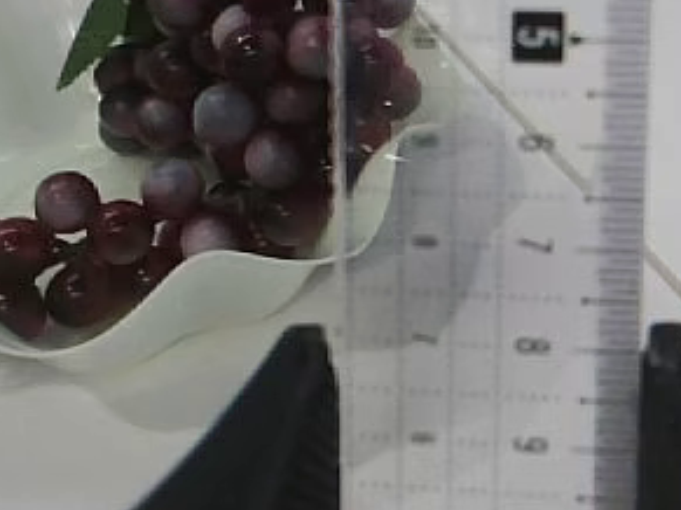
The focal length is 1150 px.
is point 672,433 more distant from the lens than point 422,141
No.
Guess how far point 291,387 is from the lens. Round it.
I'd say 10 cm.
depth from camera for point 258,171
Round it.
It's roughly 34 cm from the lens.
